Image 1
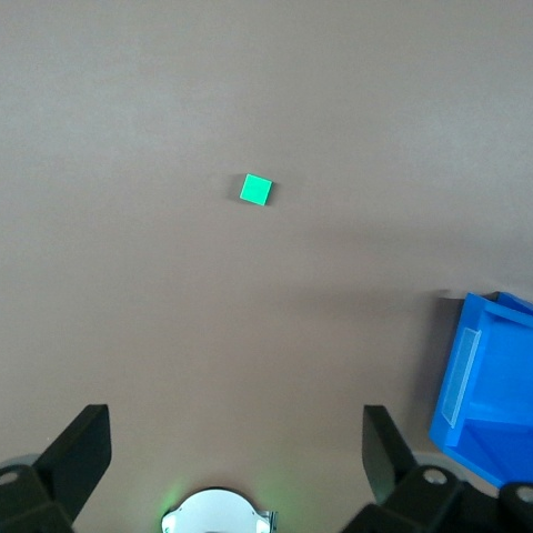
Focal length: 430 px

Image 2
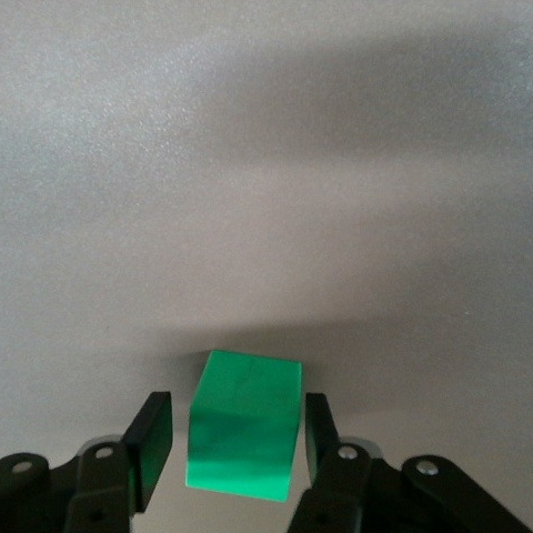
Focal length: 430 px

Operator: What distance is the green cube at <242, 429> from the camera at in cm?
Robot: About 13.3 cm
